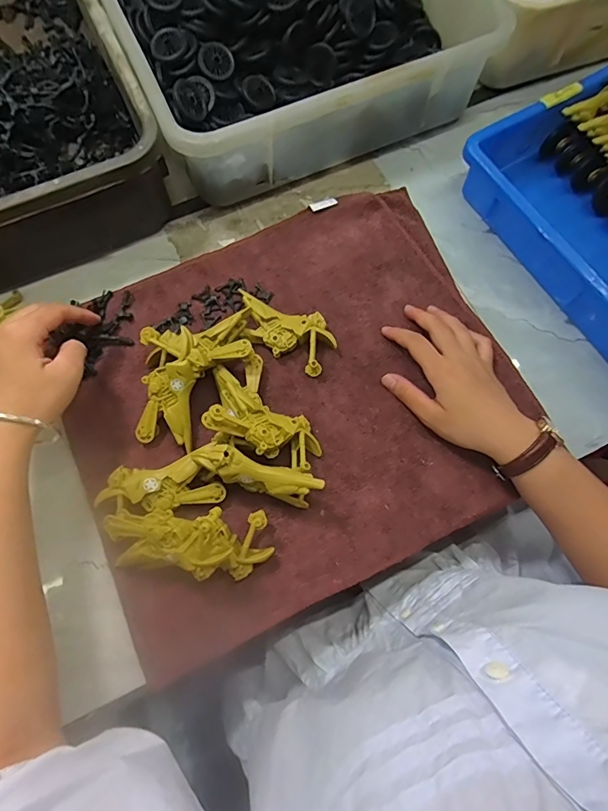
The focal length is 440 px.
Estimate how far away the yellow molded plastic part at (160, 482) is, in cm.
36.4
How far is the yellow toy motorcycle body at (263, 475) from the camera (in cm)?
36.0
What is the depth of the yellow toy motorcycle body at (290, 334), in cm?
41.5
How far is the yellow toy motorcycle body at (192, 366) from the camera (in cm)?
38.5
